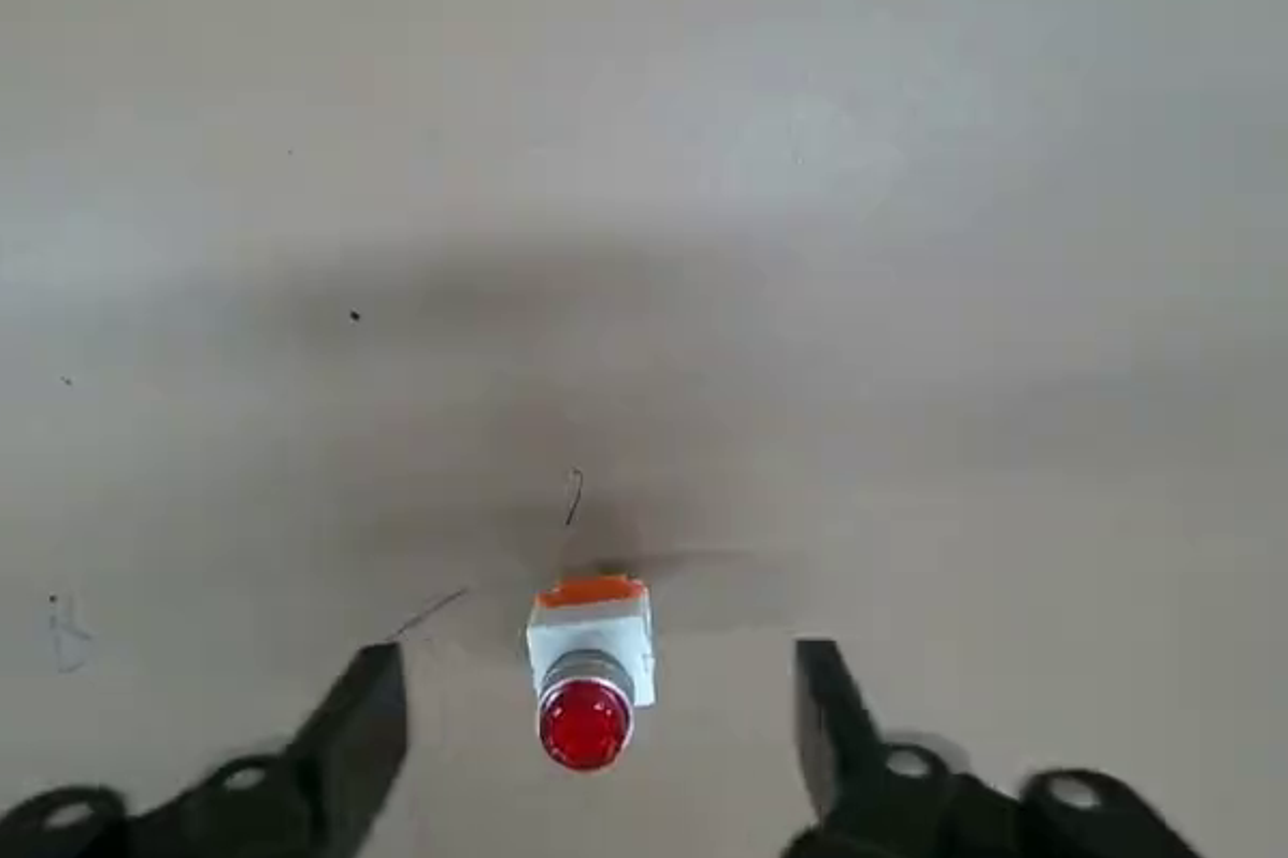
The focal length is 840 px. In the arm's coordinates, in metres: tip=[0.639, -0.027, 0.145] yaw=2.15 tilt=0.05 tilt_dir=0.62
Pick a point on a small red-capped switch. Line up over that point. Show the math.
Small red-capped switch: at (585, 671)
Spot straight below the gripper: (628, 459)
Gap right in the picture ≈ -0.010 m
Gap up in the picture ≈ -0.043 m
Picture right, in the arm's axes = (cos(yaw), sin(yaw)) = (cos(2.15), sin(2.15)) = (-0.547, 0.837)
Picture up, in the arm's axes = (-sin(yaw), cos(yaw)) = (-0.837, -0.547)
Move = gap right × picture right + gap up × picture up = -0.010 × (-0.547, 0.837) + (-0.043) × (-0.837, -0.547) = (0.041, 0.015) m
Goal = tip + move = (0.639, -0.027) + (0.041, 0.015) = (0.680, -0.012) m
Length of the move = √(0.041² + 0.015²) = 0.044 m
Lined up already (within 0.02 m)? 0.044 ≥ 0.02, so no
